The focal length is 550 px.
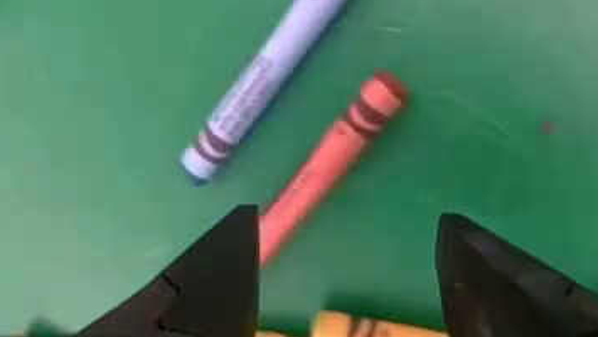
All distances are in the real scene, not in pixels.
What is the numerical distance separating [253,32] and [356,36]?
0.94 inches

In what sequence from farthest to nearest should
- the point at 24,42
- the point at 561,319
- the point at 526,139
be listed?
the point at 24,42
the point at 526,139
the point at 561,319

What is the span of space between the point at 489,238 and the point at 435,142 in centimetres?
3.5

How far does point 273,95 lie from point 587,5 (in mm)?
67

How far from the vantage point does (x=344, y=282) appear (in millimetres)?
134

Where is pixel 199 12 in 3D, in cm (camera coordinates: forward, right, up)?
(13.0, -2.4, 3.7)

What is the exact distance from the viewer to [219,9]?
128mm

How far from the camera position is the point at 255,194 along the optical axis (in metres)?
0.136

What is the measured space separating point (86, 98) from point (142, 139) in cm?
1.9

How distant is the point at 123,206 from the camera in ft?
0.485

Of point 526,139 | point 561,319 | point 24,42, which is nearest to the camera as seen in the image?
point 561,319

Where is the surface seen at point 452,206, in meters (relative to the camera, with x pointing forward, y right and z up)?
(0.123, 0.034, -0.008)

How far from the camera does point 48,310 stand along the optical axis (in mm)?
163

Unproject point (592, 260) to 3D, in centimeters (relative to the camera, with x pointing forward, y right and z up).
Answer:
(11.6, 6.2, -1.9)

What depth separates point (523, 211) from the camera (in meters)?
0.119

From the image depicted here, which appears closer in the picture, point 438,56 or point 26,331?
point 438,56

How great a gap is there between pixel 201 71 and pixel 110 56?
0.026 metres

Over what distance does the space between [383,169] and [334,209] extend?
1.6 centimetres

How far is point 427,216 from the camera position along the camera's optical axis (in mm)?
125

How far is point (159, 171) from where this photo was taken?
14.3 centimetres

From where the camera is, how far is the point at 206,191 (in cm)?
14.0

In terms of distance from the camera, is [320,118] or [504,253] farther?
[320,118]

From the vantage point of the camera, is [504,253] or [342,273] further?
[342,273]
